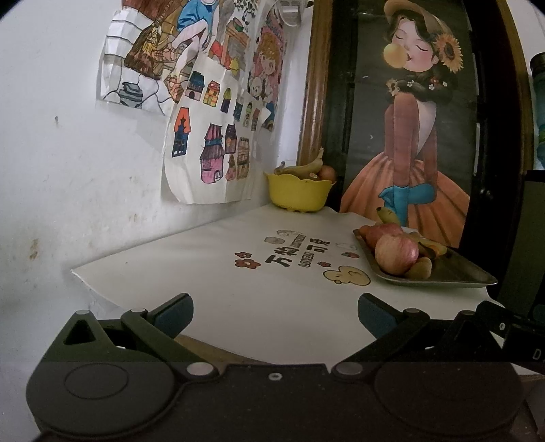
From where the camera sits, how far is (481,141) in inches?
31.87

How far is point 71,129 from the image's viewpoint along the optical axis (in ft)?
0.565

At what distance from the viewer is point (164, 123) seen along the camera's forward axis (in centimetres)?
30.7

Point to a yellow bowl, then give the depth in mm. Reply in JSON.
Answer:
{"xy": [298, 193], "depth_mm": 689}

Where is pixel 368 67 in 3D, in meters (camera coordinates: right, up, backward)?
(0.410, 0.737, -0.887)

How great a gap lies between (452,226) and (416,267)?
88.3cm

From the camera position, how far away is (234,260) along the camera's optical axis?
0.307 metres

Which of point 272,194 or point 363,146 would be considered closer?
point 272,194

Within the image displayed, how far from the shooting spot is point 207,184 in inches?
17.57

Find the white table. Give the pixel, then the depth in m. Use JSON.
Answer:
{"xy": [211, 272], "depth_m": 0.266}

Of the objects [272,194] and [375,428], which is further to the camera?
[272,194]

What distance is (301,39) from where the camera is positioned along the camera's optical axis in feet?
2.454

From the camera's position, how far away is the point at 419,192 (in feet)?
3.123

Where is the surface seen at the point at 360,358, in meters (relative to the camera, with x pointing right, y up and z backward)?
(0.025, -0.037, -0.066)

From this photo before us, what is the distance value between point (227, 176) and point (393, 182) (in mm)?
767

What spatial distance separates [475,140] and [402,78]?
430 millimetres

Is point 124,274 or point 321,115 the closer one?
point 124,274

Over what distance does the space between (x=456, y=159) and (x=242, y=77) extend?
3.108 ft

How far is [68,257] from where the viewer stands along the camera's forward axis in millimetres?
200
